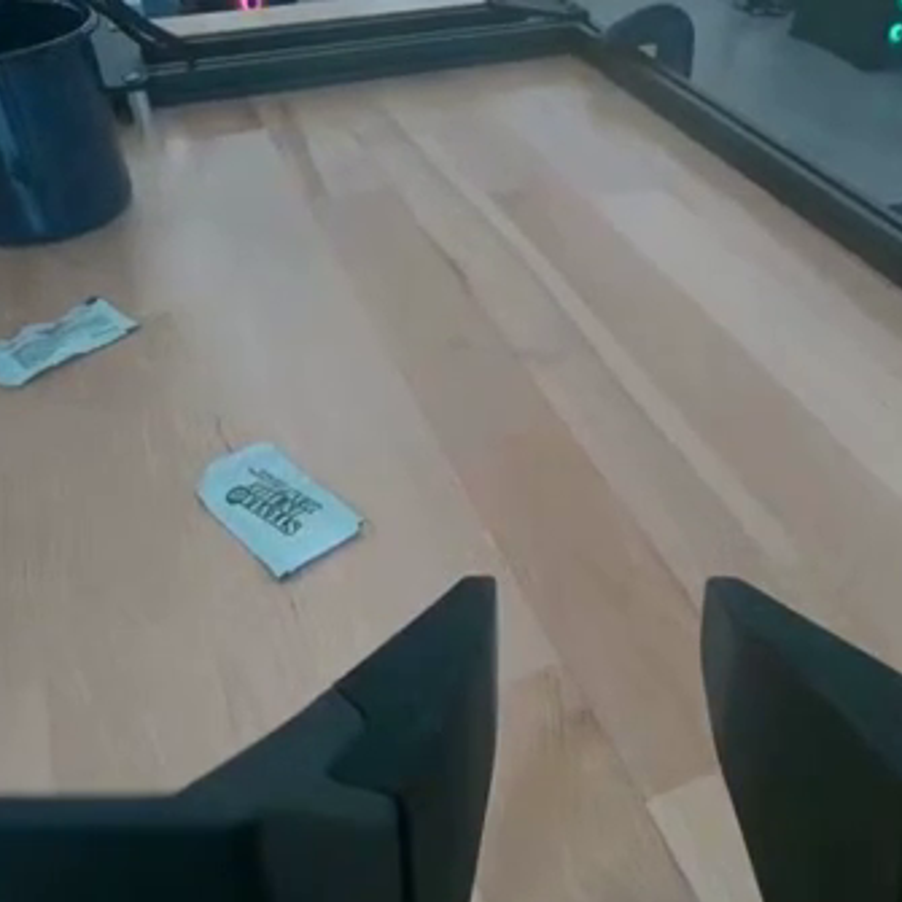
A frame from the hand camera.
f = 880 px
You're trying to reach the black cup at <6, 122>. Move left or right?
Going by the photo, left.
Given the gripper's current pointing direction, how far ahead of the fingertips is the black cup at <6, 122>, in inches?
That'd be 12.8 inches.
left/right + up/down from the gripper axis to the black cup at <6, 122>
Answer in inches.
You'd move 9.7 inches left and 2.8 inches up.
